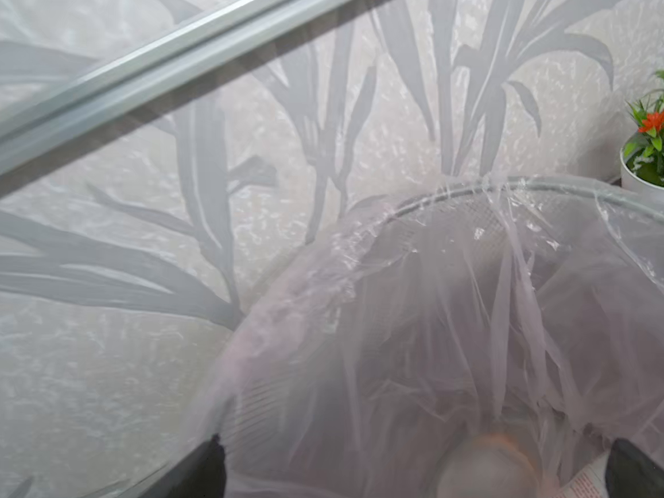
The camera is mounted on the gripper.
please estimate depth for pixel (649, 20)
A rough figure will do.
42 centimeters
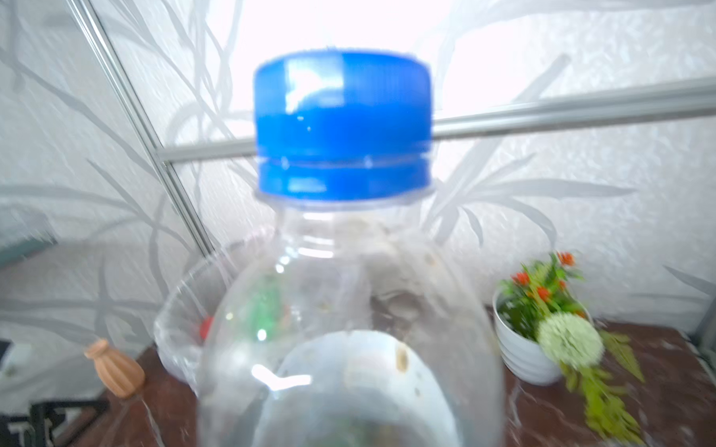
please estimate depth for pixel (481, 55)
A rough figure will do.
42 centimeters
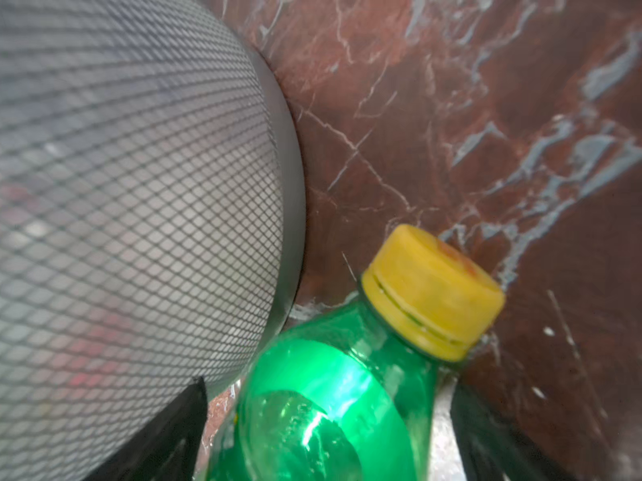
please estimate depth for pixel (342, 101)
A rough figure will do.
11 centimeters
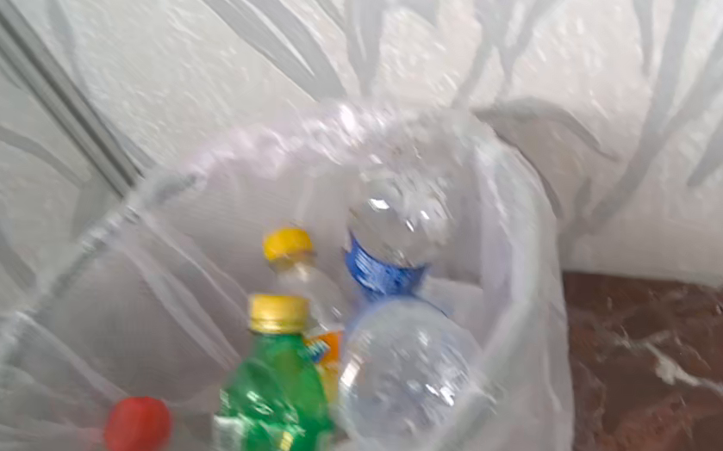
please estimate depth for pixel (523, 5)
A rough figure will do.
46 centimeters
